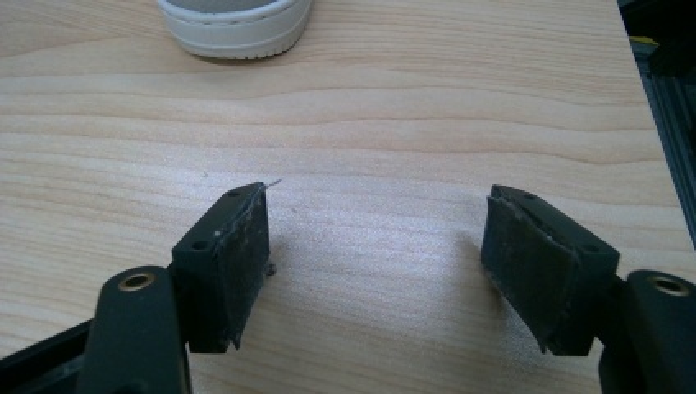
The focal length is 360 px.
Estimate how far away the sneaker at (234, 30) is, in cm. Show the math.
Real size ≈ 5.0 cm
Edges: (169, 30), (302, 30)
Size in pixels = 302 - 169 = 133 px
Depth = focal length * real size / size in pixels = 360 * 5.0 / 133 = 13.5 cm
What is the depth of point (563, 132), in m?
0.129
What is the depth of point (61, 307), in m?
0.098
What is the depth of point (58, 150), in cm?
12.4
